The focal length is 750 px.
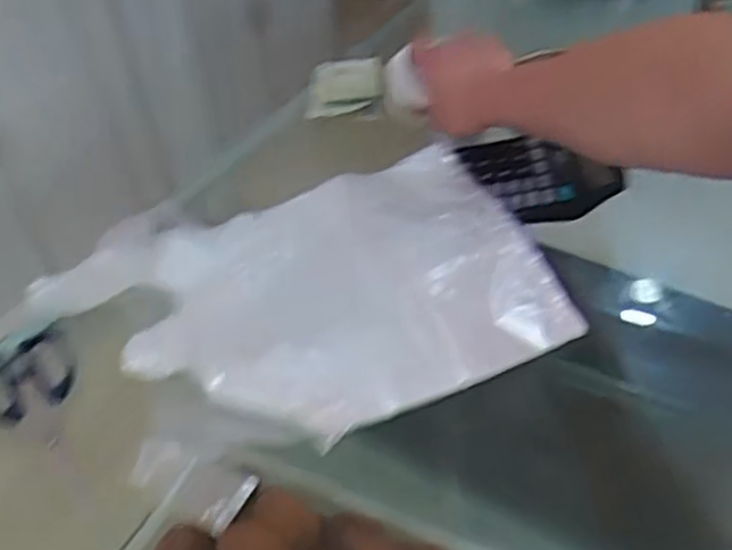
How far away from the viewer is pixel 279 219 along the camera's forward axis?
26.47 inches

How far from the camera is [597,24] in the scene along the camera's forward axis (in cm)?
104.4

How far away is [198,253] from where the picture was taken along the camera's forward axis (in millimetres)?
641

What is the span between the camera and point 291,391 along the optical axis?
51.6 centimetres

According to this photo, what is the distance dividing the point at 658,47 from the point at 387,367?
27.6cm

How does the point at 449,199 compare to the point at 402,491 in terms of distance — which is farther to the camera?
the point at 402,491

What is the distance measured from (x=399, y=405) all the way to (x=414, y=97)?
379 millimetres

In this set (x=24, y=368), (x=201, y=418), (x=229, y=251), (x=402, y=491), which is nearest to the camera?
(x=201, y=418)

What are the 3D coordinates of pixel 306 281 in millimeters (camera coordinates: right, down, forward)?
(-48, 5, 606)

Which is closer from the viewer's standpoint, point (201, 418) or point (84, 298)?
point (201, 418)

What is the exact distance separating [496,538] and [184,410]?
0.39 meters

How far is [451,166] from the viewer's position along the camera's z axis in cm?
69.5

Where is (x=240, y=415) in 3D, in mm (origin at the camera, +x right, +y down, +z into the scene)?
(-88, 98, 525)

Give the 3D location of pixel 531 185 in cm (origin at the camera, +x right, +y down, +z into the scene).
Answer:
(14.7, -7.9, 66.8)

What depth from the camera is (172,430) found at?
0.53 metres

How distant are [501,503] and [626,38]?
1.723 ft

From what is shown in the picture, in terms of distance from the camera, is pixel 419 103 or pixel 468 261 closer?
pixel 468 261

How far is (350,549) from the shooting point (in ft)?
2.35

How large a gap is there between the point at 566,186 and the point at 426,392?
23.8 centimetres

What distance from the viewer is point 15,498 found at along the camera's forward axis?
1.34 metres

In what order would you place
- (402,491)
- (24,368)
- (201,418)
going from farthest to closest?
(402,491) → (24,368) → (201,418)

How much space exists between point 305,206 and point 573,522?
1.556ft

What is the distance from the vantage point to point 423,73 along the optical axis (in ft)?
2.59
